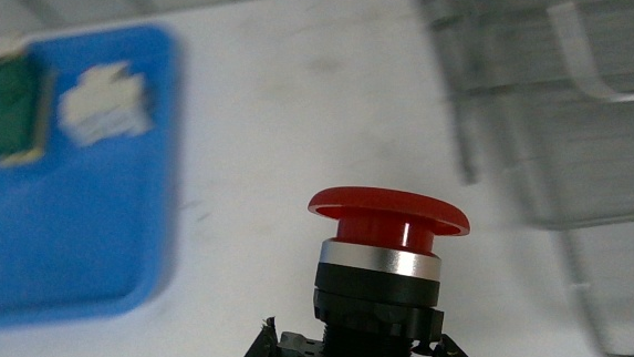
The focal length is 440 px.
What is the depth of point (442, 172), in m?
0.40
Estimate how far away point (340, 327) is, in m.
0.09
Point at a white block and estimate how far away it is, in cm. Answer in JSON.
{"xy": [106, 105], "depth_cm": 41.3}
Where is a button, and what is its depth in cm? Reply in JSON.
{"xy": [384, 238], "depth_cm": 8.7}
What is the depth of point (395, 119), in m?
0.43
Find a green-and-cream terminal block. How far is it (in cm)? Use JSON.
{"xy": [11, 110], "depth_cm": 44.0}
